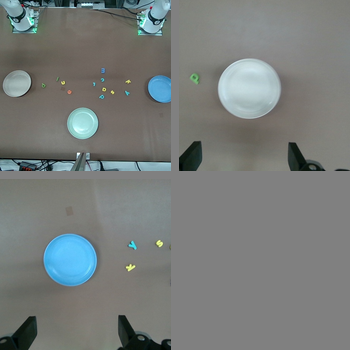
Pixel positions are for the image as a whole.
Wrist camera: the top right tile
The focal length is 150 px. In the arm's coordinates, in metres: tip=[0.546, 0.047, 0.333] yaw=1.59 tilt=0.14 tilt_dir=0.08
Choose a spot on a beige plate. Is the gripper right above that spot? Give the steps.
Beige plate: at (249, 87)
Going straight down, the gripper lands at: (250, 83)
Error right in the picture ≈ -0.004 m
Error up in the picture ≈ -0.014 m
Picture right, in the arm's axes = (cos(yaw), sin(yaw)) = (cos(1.59), sin(1.59)) = (-0.019, 1.000)
Picture up, in the arm's axes = (-sin(yaw), cos(yaw)) = (-1.000, -0.019)
Move = error right × picture right + error up × picture up = -0.004 × (-0.019, 1.000) + (-0.014) × (-1.000, -0.019) = (0.014, -0.004) m
Goal = tip + move = (0.546, 0.047) + (0.014, -0.004) = (0.560, 0.043) m
Length of the move = √(0.014² + (-0.004)²) = 0.015 m
Lined up (within 0.02 m)? 0.015 < 0.02, so yes
